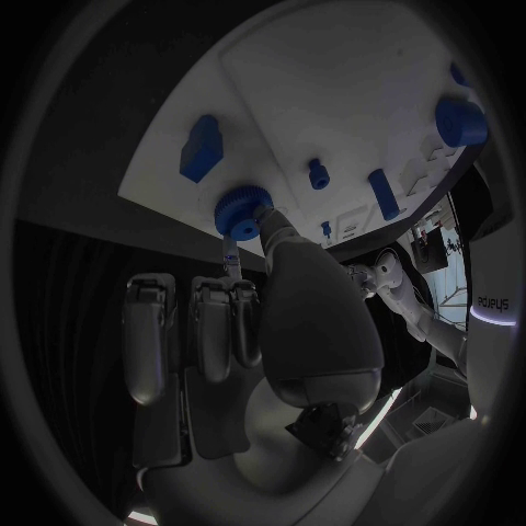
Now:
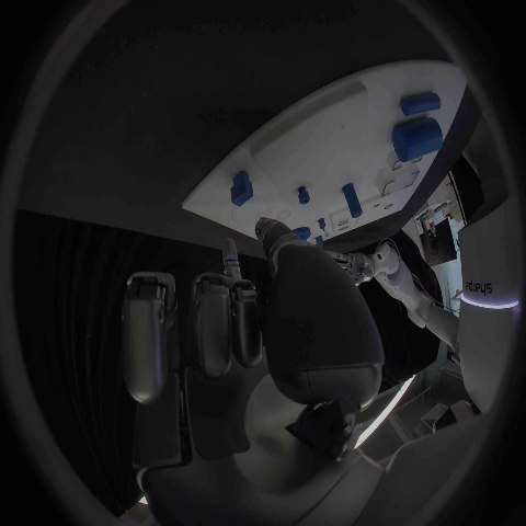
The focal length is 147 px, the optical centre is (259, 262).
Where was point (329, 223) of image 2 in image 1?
[334, 228]
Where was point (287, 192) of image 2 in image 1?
[291, 170]
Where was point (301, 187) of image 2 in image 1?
[314, 161]
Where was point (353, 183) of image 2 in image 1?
[384, 169]
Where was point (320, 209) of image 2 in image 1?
[328, 208]
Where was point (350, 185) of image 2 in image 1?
[379, 172]
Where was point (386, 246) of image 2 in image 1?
[391, 257]
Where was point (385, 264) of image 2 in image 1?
[389, 277]
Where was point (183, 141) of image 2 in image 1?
[109, 72]
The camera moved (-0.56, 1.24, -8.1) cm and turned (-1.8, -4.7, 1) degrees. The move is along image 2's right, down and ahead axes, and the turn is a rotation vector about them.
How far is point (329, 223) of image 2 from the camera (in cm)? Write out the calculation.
Match in image 1: (334, 228)
Lens distortion: too large to triangulate
Depth by eye ~ 31.8 cm
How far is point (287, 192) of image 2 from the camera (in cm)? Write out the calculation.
Match in image 1: (291, 170)
Lens distortion: too large to triangulate
Depth by eye ~ 17.3 cm
